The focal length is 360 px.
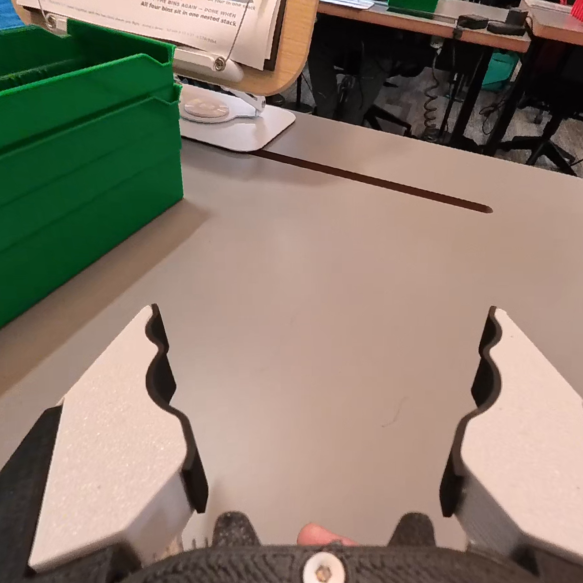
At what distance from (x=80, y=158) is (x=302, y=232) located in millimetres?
187

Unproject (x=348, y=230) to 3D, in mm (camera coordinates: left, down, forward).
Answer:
(-63, -61, 378)

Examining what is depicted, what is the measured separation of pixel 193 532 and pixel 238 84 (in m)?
0.41

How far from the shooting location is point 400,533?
53 millimetres

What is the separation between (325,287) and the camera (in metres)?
0.31

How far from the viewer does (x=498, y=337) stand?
100mm

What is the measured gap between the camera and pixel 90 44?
0.35m

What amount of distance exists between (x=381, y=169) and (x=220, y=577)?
0.50 metres

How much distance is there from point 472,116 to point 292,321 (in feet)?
10.60

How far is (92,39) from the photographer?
34.3cm

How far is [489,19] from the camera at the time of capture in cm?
143.0

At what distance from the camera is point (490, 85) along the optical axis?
10.658 feet

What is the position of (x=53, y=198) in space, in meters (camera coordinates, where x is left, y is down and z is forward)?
(0.157, -0.059, 0.264)

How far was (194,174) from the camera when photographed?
440mm

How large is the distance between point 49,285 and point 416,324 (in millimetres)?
283

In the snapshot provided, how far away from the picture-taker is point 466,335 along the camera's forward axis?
0.28 meters

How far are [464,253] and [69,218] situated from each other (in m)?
0.35

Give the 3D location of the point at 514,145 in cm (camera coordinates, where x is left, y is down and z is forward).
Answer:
(-140.9, -89.7, 220.6)

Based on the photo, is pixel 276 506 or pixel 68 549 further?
pixel 276 506
